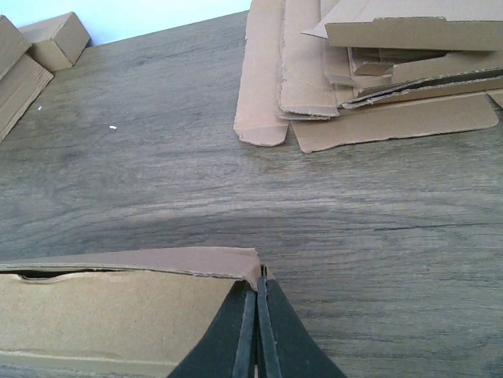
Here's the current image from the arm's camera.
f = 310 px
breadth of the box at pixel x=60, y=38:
11.1 cm
